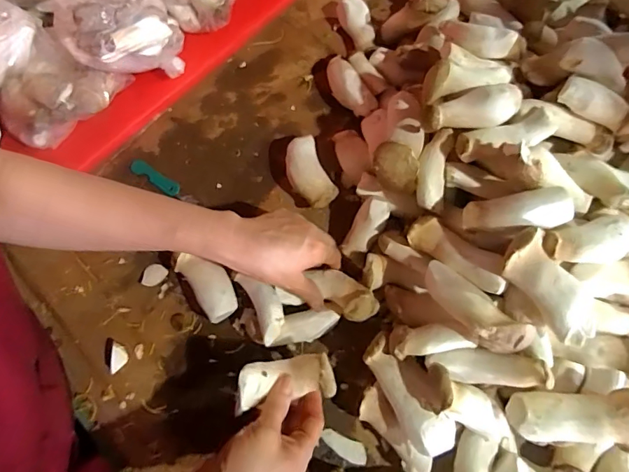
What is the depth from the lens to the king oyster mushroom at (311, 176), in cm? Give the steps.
Opposite edges: (291, 139), (323, 208)
Real size parallel to the image plane ≈ 9.4 cm
Apparent size = √((323 − 291)² + (208 − 139)²) = 76 px
Focal length ≈ 440 px
Depth = focal length × real size / apparent size = 440 × 9.4 / 76 = 54.4 cm
